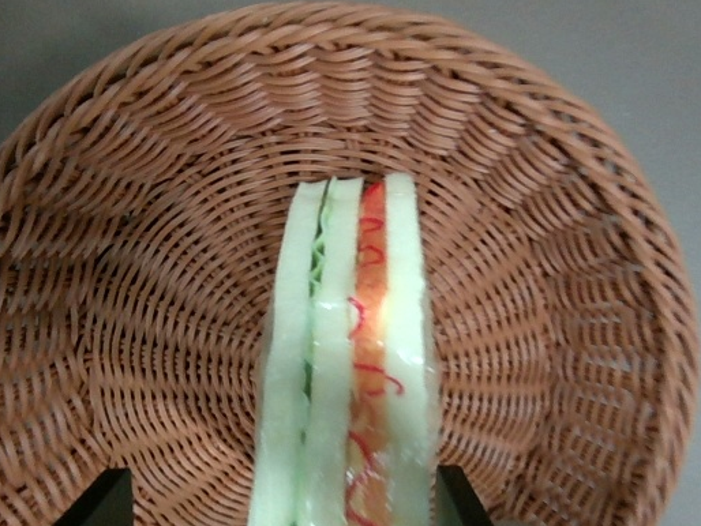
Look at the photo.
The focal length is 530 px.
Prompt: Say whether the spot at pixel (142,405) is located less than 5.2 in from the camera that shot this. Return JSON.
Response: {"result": false}

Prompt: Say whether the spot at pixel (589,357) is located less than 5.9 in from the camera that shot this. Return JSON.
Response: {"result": false}

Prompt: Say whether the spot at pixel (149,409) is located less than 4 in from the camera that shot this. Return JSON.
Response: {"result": false}

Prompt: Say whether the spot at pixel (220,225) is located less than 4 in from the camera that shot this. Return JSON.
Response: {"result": false}

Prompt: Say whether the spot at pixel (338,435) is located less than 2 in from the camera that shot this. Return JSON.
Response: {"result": false}

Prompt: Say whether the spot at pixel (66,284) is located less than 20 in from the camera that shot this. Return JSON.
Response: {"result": true}

